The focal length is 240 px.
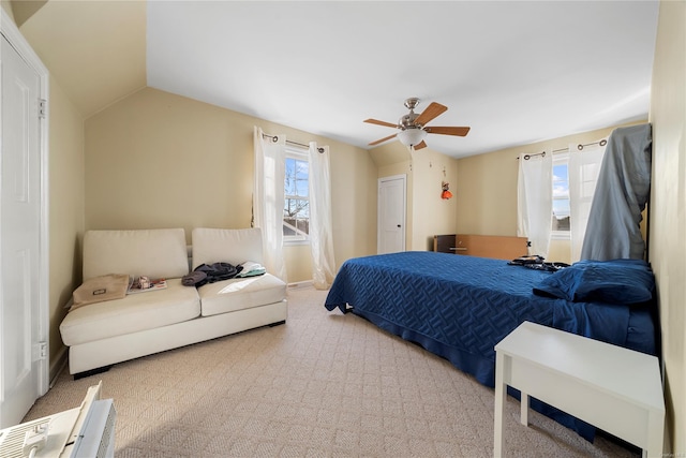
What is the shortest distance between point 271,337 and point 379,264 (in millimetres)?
1237

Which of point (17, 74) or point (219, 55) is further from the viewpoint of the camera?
point (219, 55)

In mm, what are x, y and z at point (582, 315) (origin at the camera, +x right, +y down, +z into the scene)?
(1219, 442, 1244)

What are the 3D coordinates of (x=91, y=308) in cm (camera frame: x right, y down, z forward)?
(-176, 55, 171)

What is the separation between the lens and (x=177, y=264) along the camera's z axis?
249 centimetres

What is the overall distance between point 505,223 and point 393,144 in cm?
254

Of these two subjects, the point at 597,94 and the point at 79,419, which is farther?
the point at 597,94

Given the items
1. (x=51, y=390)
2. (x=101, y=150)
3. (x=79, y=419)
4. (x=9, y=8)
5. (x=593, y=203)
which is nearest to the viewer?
(x=79, y=419)

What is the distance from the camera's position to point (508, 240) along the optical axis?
425cm

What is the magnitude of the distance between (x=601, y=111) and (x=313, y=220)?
390cm

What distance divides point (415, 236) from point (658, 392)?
12.2 feet

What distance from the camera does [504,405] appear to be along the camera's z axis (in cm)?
99

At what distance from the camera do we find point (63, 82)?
183 cm

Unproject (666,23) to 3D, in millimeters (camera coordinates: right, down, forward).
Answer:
(1577, -1004, 1193)

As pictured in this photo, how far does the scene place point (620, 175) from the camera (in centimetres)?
183

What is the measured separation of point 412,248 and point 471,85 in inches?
103

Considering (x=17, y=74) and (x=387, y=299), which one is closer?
(x=17, y=74)

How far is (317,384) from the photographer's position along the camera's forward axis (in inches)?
63.6

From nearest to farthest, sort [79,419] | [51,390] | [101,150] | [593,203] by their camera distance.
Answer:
[79,419] < [51,390] < [593,203] < [101,150]

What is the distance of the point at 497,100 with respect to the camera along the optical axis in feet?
9.01

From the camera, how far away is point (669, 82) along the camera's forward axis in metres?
1.04

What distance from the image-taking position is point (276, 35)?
186 cm

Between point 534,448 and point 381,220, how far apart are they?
12.8 ft
